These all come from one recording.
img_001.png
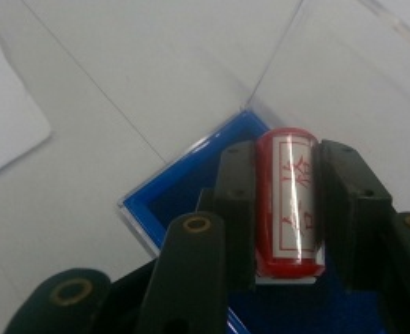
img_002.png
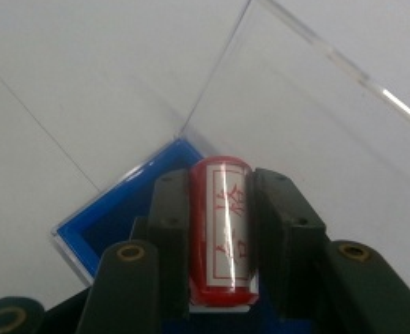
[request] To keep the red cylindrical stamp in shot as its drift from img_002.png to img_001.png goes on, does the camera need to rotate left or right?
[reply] right
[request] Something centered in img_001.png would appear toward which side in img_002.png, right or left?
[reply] left
